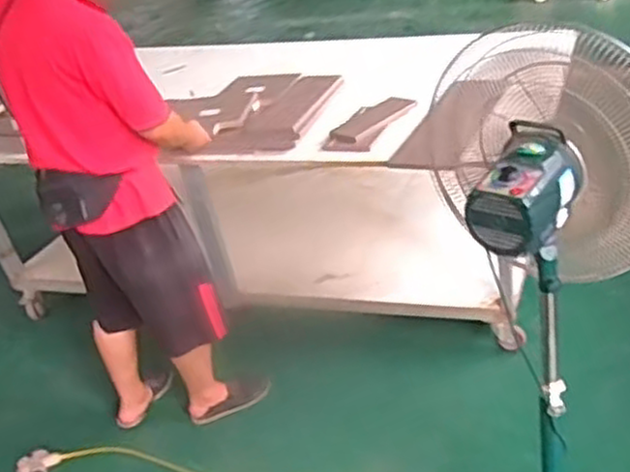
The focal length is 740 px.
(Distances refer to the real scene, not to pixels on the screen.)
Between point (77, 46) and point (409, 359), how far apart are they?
154.1 cm

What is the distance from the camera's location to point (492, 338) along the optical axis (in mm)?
2774

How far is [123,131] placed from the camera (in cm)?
213.3

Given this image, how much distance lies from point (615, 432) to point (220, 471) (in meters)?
1.368

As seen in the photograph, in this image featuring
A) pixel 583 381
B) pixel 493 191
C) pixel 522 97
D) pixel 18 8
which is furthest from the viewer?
pixel 583 381

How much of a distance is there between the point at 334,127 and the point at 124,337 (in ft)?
3.440

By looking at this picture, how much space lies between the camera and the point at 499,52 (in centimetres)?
148.2

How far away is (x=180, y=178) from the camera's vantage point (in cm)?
294.0

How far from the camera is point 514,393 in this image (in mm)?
2658

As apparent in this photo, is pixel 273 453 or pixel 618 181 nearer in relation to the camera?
pixel 618 181

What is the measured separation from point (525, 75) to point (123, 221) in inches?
50.06

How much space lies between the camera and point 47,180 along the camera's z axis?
2.179m

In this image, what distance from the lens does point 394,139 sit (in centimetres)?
253.1

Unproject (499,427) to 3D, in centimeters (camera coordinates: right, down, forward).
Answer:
(66.3, 68.7, 257.3)

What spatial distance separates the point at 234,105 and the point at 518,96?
1.516 meters

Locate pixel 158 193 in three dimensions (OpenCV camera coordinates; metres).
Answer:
(-0.454, -0.125, 2.299)

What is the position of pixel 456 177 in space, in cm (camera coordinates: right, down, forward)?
(31.1, -12.9, 159.4)

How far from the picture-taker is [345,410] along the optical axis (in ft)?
8.855

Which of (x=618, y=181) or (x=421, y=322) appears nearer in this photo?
(x=618, y=181)

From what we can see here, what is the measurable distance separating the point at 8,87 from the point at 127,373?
3.719 feet

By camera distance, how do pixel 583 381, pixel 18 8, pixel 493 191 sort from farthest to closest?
pixel 583 381 → pixel 18 8 → pixel 493 191

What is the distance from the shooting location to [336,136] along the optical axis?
8.516ft

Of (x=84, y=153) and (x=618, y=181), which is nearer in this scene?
(x=618, y=181)
